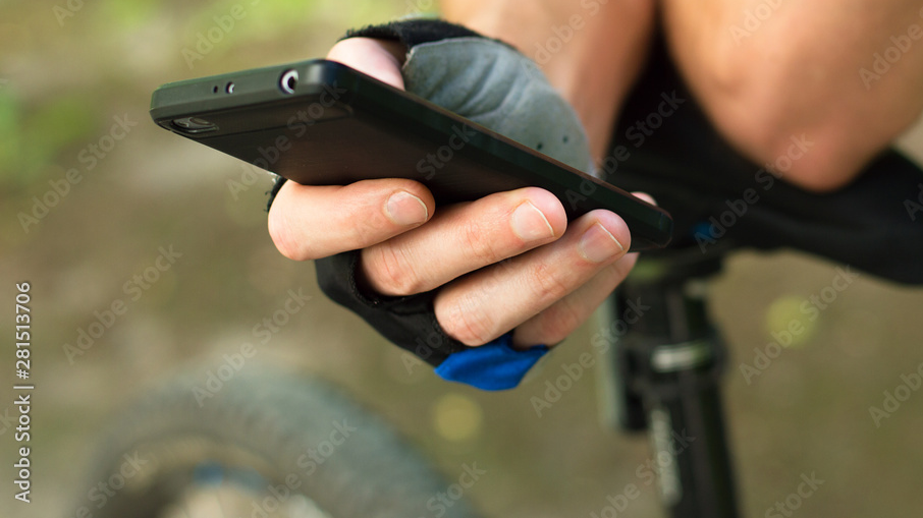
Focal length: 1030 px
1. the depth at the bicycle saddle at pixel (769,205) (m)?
about 0.374m
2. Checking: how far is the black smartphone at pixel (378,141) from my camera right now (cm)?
about 24.1cm
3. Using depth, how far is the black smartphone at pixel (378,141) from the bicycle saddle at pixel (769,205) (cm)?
about 18.4cm
